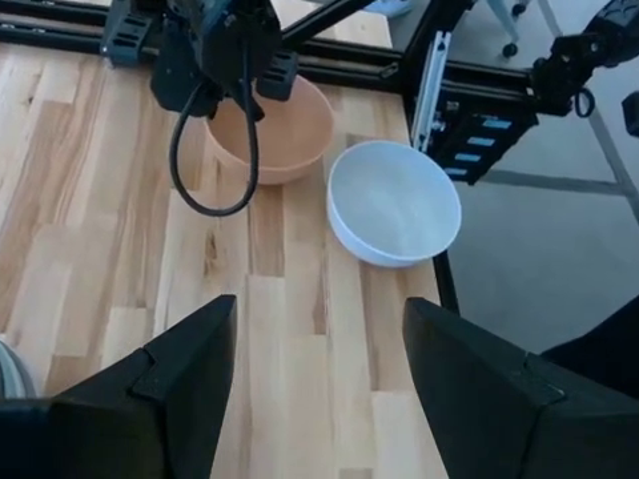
forward gap from the fingertips along the approach axis to the white bowl at (394, 204) ... 40.3 centimeters
lateral correction for the white bowl at (394, 204) ... Right
